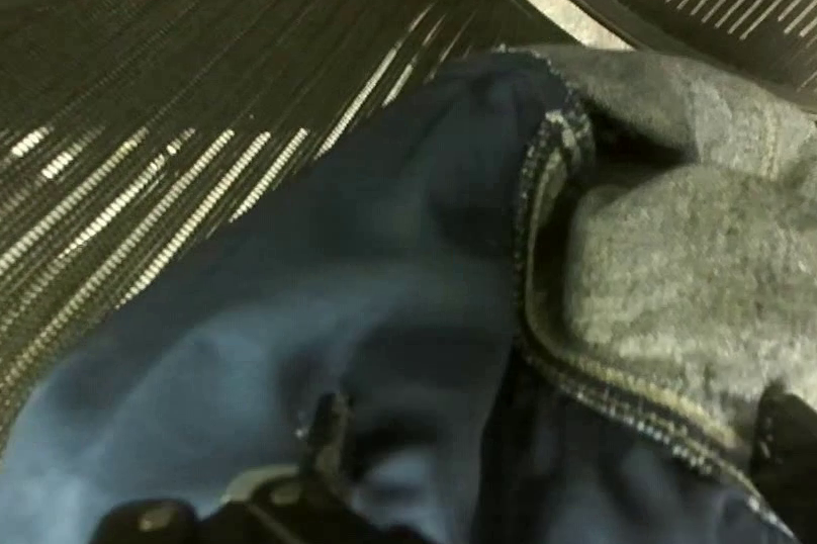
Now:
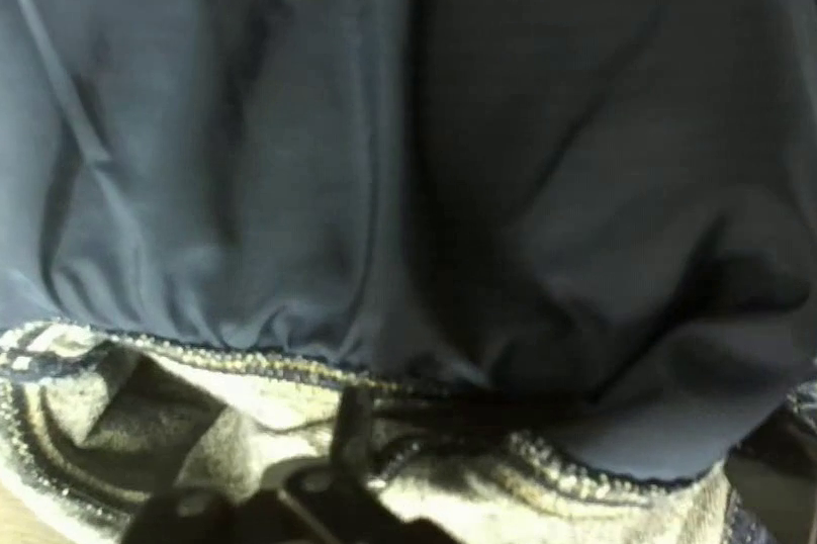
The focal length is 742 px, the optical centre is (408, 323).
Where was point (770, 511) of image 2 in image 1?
on the gripper
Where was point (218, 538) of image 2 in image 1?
on the gripper
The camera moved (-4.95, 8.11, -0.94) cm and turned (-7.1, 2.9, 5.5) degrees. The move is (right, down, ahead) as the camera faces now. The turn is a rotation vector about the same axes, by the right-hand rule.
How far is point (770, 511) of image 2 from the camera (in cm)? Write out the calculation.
In image 1: it moves with the camera, so can't triangulate
Depth ≈ 14.2 cm
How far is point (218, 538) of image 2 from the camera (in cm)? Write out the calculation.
In image 1: it moves with the camera, so can't triangulate
Depth ≈ 10.7 cm
